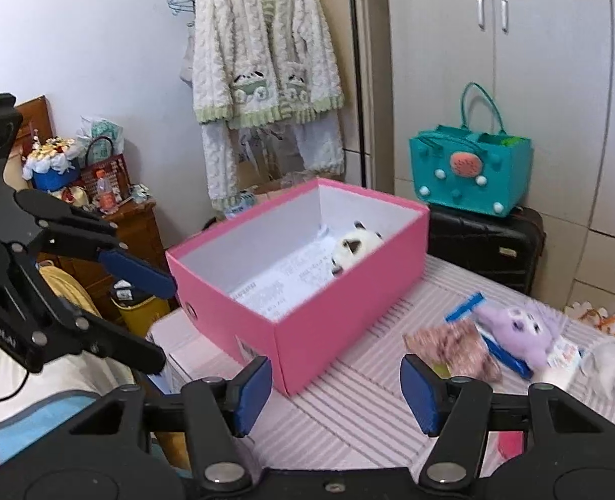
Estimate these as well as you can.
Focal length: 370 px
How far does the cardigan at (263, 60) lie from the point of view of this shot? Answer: 1171 mm.
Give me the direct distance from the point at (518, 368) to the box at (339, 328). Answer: 208 mm.
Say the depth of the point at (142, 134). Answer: 1595 mm.
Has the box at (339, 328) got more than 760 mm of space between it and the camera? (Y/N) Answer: N.
